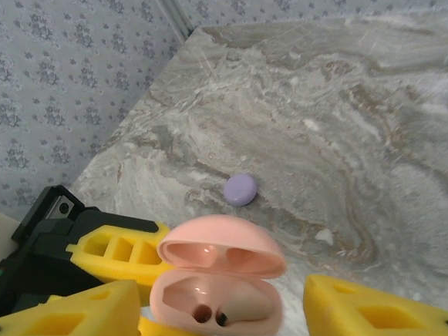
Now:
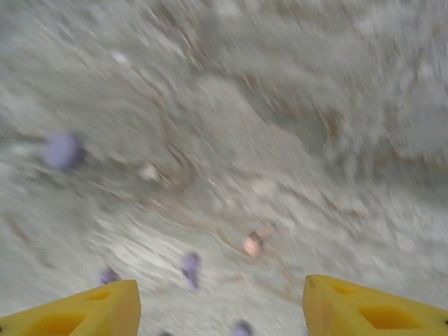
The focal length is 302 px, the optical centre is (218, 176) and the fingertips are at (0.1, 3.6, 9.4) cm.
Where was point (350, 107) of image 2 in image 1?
out of view
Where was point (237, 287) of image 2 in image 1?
out of view
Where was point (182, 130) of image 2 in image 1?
[369, 208]
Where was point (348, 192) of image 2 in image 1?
out of view
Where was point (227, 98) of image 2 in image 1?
[425, 191]
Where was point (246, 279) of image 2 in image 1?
out of view
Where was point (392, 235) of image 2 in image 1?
out of view
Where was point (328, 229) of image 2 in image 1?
out of view
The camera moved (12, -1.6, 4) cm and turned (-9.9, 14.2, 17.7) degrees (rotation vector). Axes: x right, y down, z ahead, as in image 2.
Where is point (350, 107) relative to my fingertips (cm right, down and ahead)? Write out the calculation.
Same point in image 1: out of view, so can't triangulate
Depth by eye ≈ 28.3 cm
Right of the camera ≈ 12.5 cm
Down from the camera ≈ -6.6 cm
Offset = (right, down, depth) − fingertips = (12.5, -6.6, 28.3) − (0.1, 3.6, 9.4) = (12.4, -10.2, 18.9) cm
Between the fingers? no
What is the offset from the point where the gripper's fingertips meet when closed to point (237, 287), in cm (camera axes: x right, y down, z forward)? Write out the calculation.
Same point in image 1: out of view, so can't triangulate
Depth by eye ≈ 27.5 cm
Right of the camera = (x − centre x) × depth / focal length = (237 − 218) × 27.5 / 302 = 1.7 cm
Down from the camera = (y − centre y) × depth / focal length = (287 − 176) × 27.5 / 302 = 10.1 cm
Offset = (right, down, depth) − fingertips = (1.7, 10.1, 27.5) − (0.1, 3.6, 9.4) = (1.6, 6.5, 18.1) cm
Between the fingers? no
